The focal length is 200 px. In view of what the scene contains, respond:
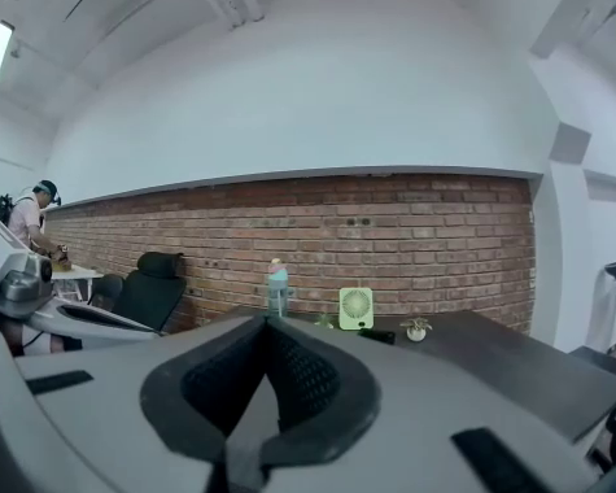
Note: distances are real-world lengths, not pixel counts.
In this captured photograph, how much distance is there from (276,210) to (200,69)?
1224 mm

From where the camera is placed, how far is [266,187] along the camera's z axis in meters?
1.007

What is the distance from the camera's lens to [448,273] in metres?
0.902

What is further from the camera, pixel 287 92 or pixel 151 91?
pixel 151 91

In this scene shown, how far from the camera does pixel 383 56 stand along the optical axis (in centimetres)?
80.0

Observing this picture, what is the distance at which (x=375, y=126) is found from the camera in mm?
812

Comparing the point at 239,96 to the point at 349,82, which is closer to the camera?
the point at 349,82

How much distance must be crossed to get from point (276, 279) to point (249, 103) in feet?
3.117

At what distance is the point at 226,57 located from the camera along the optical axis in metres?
0.905

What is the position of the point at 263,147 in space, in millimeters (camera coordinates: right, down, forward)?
(-206, -489, 869)

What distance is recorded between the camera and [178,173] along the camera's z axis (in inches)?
36.43

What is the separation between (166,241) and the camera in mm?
1083

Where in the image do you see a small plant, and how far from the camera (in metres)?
(418, 328), 0.623 metres

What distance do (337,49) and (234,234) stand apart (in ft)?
4.100

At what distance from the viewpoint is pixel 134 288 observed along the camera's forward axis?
0.881 m

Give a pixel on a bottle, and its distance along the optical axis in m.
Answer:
(276, 287), 0.772 m

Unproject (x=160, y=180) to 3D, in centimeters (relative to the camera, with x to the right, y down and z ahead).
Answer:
(-89.9, -39.2, 94.1)

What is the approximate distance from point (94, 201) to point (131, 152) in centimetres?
89.8
